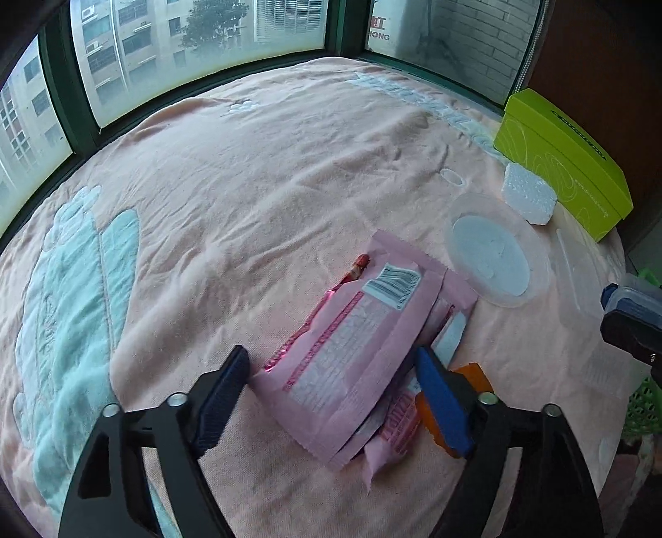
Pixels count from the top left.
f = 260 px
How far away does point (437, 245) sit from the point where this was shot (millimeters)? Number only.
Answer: 161
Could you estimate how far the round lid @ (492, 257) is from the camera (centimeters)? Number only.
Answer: 16.1
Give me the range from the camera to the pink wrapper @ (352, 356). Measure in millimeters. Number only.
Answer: 101
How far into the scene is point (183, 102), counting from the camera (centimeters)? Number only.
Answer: 25.2
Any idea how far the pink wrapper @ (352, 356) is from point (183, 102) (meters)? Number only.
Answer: 0.392
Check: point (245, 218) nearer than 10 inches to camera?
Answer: yes
